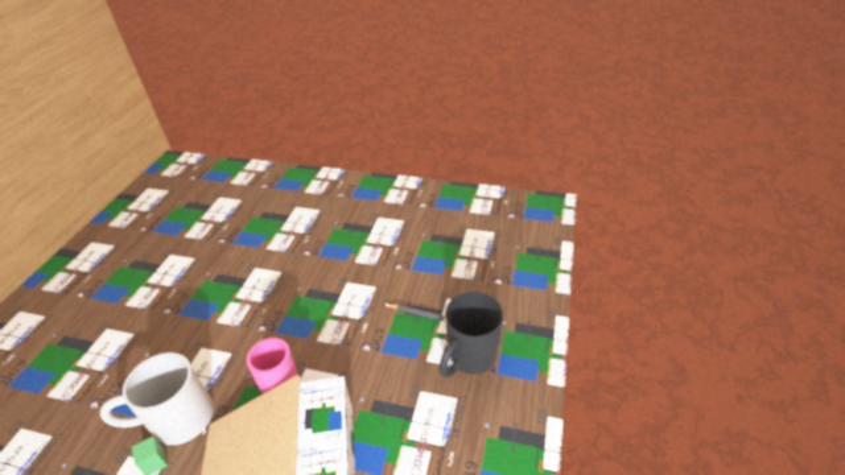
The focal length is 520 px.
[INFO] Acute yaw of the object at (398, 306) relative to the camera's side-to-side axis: 19 deg
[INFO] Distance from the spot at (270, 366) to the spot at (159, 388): 14.0 cm
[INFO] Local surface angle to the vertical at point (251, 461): 58 deg
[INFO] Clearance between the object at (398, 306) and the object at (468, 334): 2.9 cm
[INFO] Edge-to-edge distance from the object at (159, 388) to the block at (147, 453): 0.6 cm
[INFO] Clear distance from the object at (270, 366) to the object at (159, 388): 6.4 cm
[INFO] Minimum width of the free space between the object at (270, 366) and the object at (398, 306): 16.4 cm
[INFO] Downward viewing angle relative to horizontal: 42 deg
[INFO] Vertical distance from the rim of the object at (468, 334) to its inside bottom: 8.3 cm
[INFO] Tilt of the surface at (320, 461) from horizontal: 0 deg
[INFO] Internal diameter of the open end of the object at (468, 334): 7.0 cm
